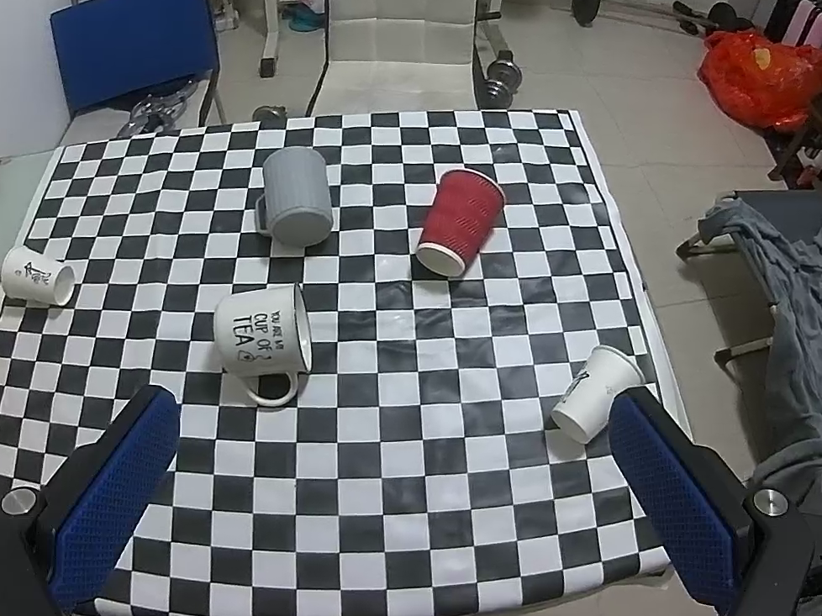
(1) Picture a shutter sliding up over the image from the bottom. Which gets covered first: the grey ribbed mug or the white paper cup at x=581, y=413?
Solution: the white paper cup
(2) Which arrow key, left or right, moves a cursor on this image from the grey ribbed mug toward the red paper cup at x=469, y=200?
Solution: right
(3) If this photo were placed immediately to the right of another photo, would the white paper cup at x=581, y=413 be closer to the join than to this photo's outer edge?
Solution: no
